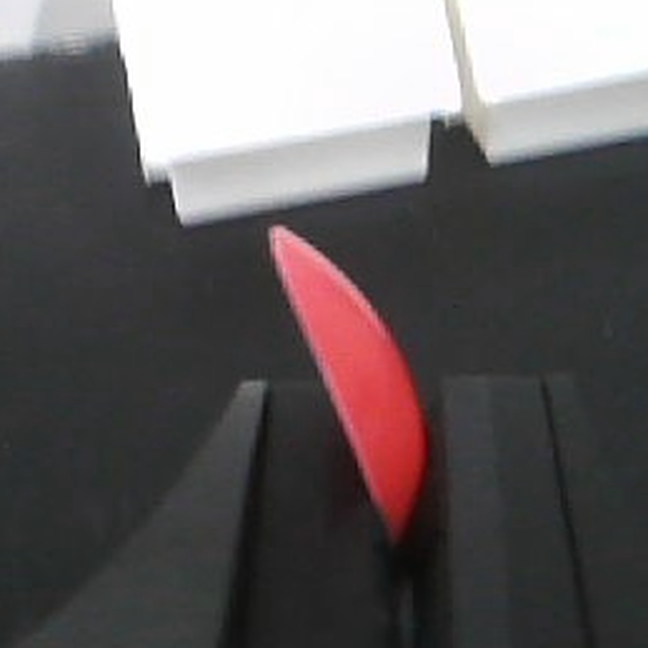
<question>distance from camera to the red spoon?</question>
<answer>0.105m.</answer>
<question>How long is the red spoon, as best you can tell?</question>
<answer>0.024m.</answer>
